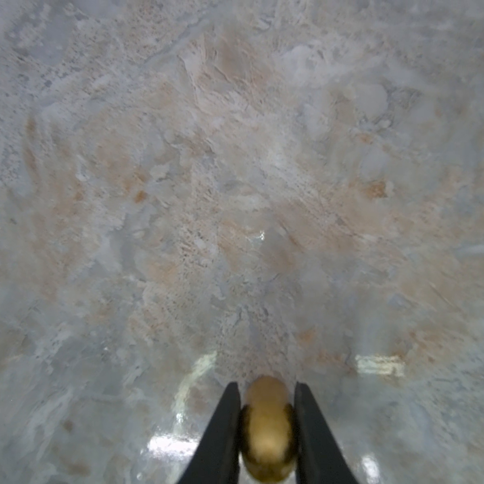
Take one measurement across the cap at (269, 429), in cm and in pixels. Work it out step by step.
Actual size ≈ 1.5 cm
Edge pixels: (241, 429), (293, 429)
Size in pixels = 293 - 241 = 52 px
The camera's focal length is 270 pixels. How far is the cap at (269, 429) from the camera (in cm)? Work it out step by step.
Distance = focal length × actual size / size in pixels = 270 × 1.5 / 52 = 7.8 cm
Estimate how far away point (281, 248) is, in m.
0.108
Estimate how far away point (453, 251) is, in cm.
10.4
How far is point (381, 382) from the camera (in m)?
0.105
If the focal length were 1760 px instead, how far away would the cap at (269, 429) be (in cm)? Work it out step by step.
Distance = focal length × actual size / size in pixels = 1760 × 1.5 / 52 = 50.8 cm
